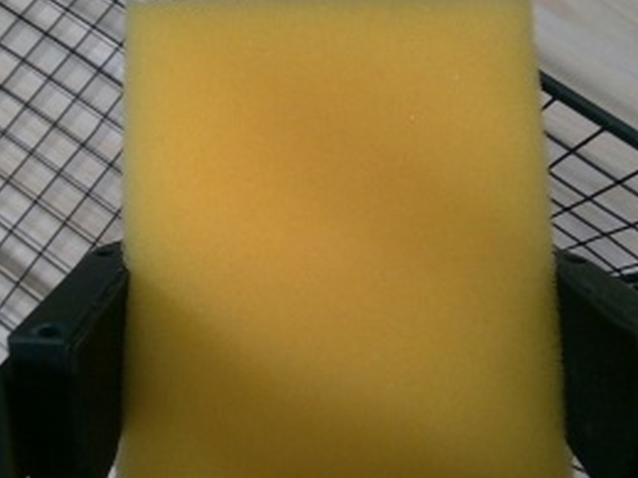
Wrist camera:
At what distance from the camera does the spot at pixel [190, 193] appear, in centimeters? Around 8 centimeters
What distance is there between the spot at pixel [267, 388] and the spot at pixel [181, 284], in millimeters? Around 20 millimeters
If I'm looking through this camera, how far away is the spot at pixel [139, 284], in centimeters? Around 8 centimeters
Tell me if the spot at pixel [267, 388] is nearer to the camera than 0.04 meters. No
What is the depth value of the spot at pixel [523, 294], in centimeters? Around 8 centimeters
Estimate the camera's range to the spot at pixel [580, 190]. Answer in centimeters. Around 19 centimeters
